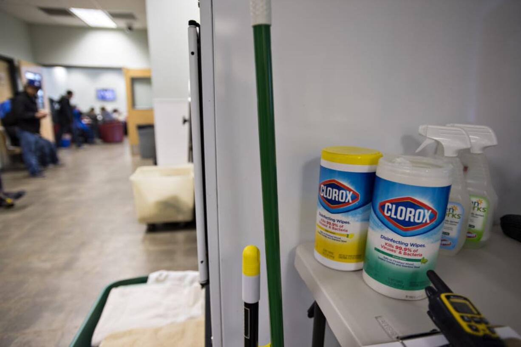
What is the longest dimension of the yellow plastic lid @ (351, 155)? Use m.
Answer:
0.108 metres
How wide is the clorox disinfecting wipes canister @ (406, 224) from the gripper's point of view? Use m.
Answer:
0.122 metres
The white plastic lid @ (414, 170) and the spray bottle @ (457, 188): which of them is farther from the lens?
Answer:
the spray bottle
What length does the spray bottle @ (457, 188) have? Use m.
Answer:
0.257 metres
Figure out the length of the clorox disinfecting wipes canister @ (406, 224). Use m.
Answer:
0.237 metres
